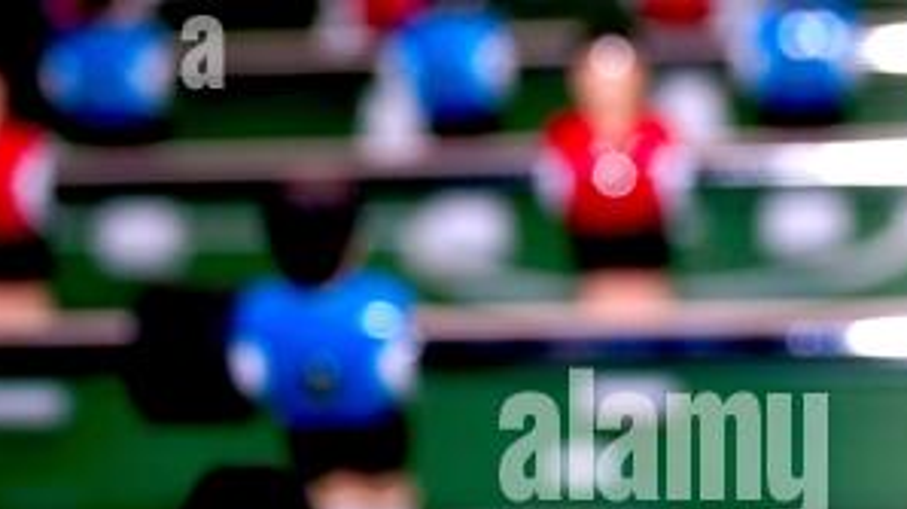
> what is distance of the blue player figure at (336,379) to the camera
631mm
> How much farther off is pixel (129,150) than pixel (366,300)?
200mm
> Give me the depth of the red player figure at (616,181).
710mm
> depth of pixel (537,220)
853mm
